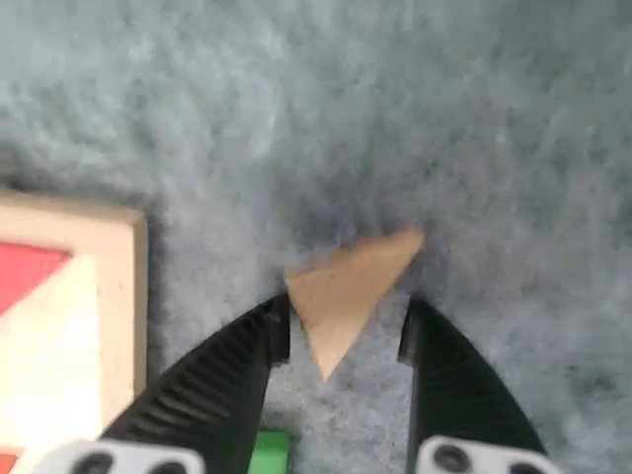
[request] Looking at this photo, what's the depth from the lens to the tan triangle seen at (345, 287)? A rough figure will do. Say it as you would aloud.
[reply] eleven centimetres
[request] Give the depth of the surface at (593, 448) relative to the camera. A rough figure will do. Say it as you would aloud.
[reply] thirteen centimetres
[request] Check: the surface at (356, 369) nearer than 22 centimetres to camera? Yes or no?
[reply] yes
